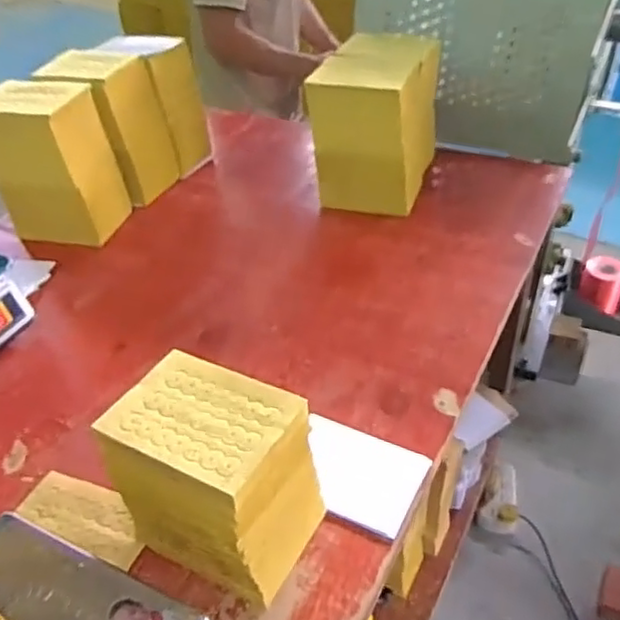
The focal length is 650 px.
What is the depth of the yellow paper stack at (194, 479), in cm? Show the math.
Opposite edges: (107, 410), (320, 525)
Actual span ≈ 23.5 cm
Apparent span = √((320 − 107)² + (525 − 410)²) = 242 px
Depth = focal length × actual span / apparent span = 650 × 23.5 / 242 = 63.1 cm
